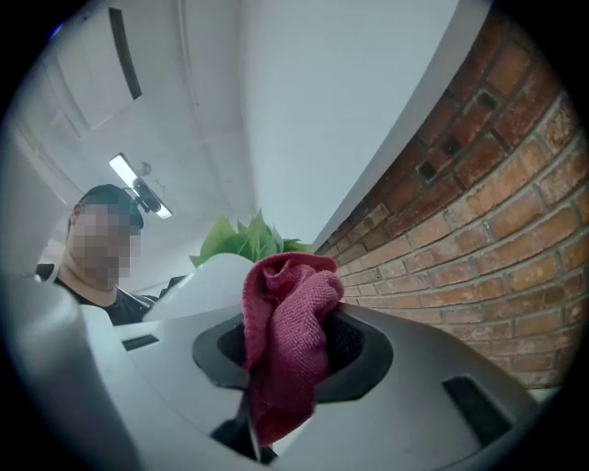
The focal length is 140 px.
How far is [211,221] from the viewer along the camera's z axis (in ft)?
9.236

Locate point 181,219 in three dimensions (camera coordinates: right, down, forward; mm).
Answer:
(-2280, -300, 2417)

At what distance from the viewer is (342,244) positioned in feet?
2.089

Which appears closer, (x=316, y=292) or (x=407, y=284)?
(x=316, y=292)

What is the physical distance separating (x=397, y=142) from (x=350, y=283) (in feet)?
2.141

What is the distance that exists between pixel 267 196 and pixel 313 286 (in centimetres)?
123.8

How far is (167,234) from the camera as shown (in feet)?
8.331

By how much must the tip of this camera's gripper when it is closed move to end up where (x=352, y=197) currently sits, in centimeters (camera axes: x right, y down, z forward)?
(16.1, -14.8, 23.0)

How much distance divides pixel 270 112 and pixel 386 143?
25.65 inches

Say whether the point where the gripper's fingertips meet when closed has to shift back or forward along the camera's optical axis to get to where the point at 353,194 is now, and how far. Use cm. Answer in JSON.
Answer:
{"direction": "forward", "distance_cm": 22.0}

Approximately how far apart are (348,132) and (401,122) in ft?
0.365

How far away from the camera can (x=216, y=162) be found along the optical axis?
1731 mm

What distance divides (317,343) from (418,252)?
39.5 cm

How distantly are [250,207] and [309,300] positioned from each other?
3120mm

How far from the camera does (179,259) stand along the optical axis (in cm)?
239.0

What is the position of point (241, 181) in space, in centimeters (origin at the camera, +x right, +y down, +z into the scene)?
(-88.3, -90.7, 225.0)

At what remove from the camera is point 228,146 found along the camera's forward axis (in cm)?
160.3

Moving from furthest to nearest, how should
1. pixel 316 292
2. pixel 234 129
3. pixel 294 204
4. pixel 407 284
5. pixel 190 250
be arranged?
pixel 190 250
pixel 234 129
pixel 294 204
pixel 407 284
pixel 316 292

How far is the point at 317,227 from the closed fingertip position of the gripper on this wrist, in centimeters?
42.2

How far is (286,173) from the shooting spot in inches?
24.89

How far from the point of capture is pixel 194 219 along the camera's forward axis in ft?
8.503

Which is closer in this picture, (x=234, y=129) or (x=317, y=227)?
(x=317, y=227)

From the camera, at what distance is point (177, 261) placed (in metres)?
2.368

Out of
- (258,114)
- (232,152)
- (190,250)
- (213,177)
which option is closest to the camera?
(258,114)

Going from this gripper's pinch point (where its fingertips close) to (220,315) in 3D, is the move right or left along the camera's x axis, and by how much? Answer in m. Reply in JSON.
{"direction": "left", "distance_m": 0.038}

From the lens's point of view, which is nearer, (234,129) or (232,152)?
(234,129)

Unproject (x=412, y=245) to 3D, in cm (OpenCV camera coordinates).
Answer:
(32.8, 3.1, 31.0)
